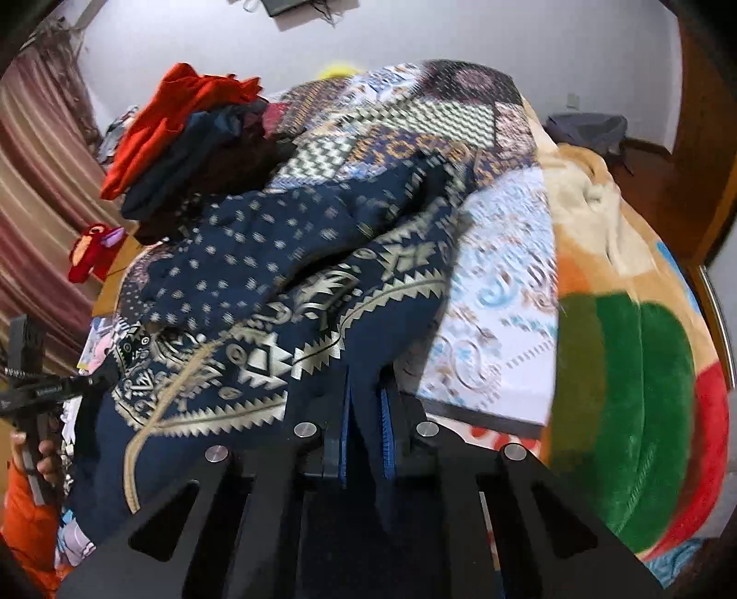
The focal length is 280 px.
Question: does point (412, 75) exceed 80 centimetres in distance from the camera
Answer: No.

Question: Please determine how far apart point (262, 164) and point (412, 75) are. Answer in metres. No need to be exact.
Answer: 0.46 metres.

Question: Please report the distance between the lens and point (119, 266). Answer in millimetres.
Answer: 698 millimetres.

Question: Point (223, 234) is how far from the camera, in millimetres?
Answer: 261 millimetres.

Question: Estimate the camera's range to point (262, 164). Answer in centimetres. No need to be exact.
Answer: 40 centimetres.

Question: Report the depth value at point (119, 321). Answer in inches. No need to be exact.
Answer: 14 inches.

